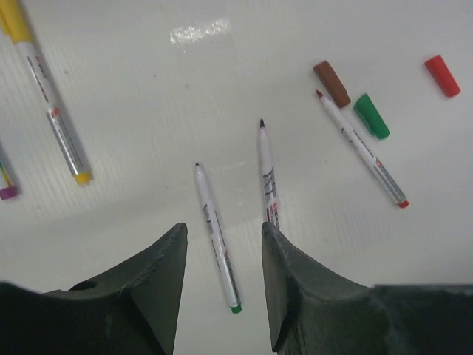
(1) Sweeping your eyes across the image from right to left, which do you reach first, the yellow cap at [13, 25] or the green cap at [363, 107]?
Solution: the green cap
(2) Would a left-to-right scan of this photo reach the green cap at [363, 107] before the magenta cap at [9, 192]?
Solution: no
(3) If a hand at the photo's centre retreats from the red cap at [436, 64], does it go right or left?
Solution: left
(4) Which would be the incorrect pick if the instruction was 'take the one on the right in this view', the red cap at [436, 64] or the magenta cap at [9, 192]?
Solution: the magenta cap
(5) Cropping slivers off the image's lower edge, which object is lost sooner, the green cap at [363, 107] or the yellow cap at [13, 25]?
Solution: the green cap
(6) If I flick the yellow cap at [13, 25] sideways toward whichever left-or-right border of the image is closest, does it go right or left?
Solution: left
